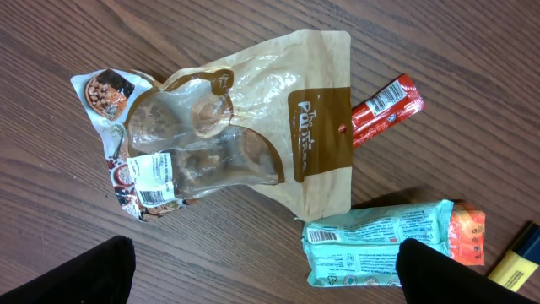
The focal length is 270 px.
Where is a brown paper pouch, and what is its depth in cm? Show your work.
Location: (316, 127)
Endpoints: (127, 162), (350, 116)
Size in pixels = √((350 - 127)² + (162 - 116)²) = 228 px
Real size ≈ 19.1 cm
Distance = focal length × real size / size in pixels = 270 × 19.1 / 228 = 22.6 cm
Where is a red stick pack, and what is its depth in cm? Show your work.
Location: (386, 105)
Endpoints: (352, 126), (417, 89)
Size in pixels = √((417 - 352)² + (126 - 89)²) = 75 px
Real size ≈ 6.2 cm
Distance = focal length × real size / size in pixels = 270 × 6.2 / 75 = 22.3 cm
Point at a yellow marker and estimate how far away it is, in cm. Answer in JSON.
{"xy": [519, 257], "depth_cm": 26.1}
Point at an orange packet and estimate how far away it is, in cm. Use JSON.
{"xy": [467, 236], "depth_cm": 23.9}
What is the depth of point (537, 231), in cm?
25.7
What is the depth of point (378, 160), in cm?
25.4
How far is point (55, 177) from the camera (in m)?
0.27
